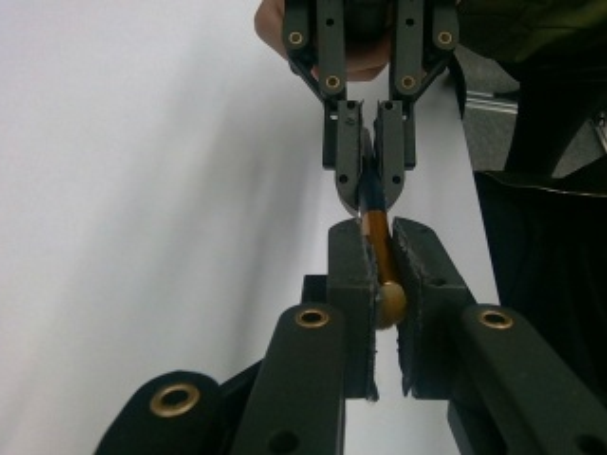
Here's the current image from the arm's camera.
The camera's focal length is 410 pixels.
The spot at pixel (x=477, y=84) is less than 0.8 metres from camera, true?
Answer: no
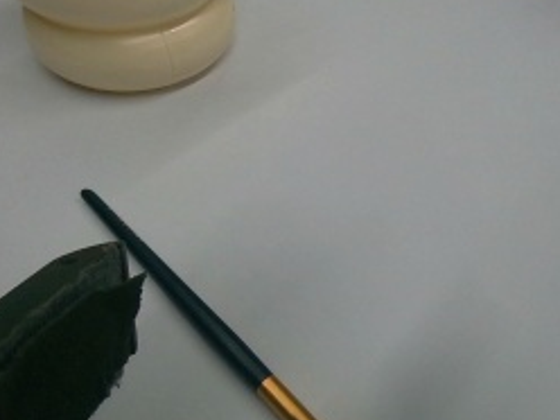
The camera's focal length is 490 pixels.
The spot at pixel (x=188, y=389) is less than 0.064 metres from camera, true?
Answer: no
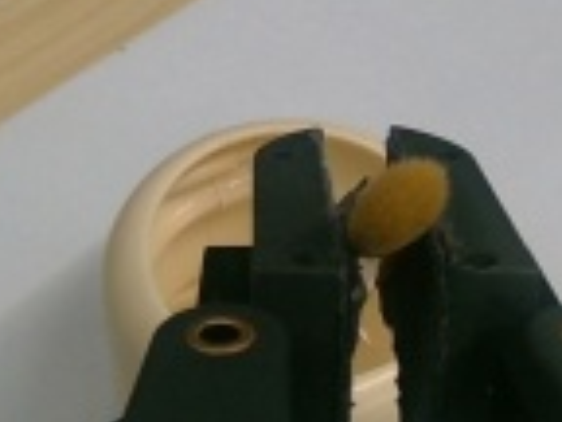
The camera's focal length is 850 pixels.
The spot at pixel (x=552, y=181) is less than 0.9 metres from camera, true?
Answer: yes
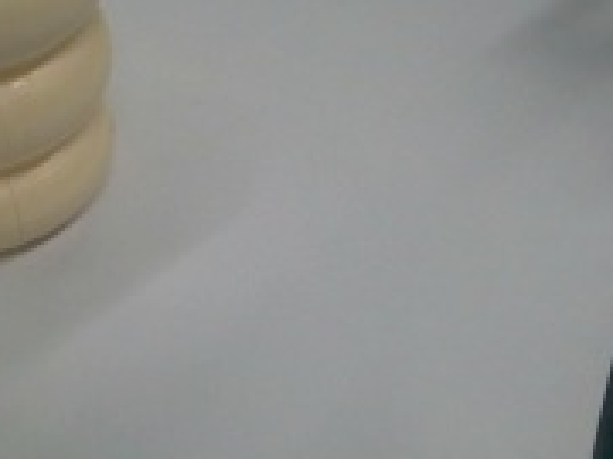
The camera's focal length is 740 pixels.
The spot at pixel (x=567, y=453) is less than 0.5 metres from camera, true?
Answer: yes
